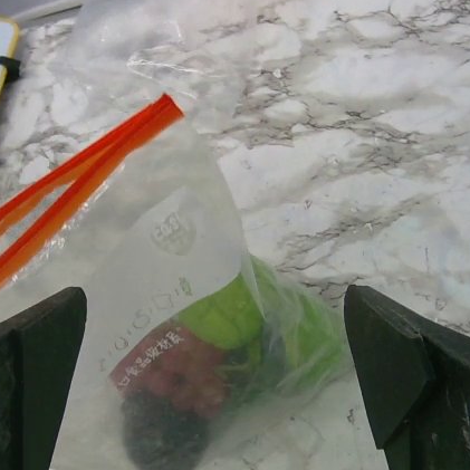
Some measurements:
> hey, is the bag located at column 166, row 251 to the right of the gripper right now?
No
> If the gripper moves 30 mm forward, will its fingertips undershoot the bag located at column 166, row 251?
Yes
